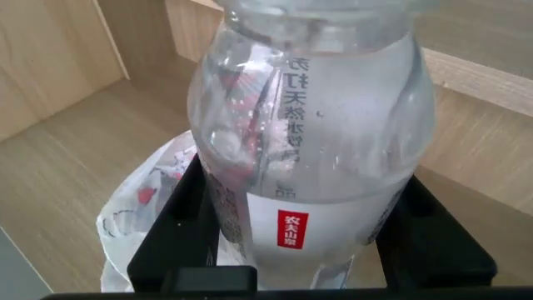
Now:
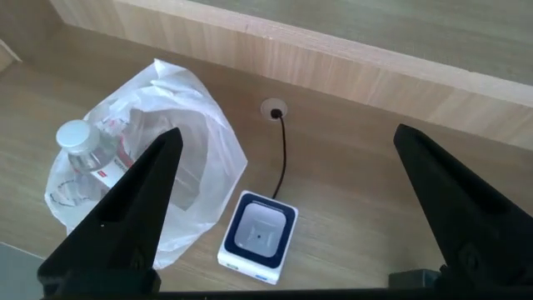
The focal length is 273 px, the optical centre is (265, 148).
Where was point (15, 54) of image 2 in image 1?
[125, 70]
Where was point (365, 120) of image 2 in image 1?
[506, 231]
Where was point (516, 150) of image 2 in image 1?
out of view
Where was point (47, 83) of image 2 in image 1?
[143, 103]
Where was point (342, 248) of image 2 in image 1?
out of view
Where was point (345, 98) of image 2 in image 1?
[478, 194]
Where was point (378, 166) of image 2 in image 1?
out of view
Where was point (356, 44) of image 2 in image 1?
out of view
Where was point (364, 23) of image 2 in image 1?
out of view
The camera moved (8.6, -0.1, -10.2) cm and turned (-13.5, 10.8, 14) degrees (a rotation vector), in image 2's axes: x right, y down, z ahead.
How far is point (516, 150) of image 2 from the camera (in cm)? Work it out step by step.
In image 1: out of view, so can't triangulate
Estimated depth ≈ 61.0 cm
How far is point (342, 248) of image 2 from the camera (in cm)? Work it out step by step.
In image 1: out of view, so can't triangulate
Estimated depth ≈ 48.1 cm
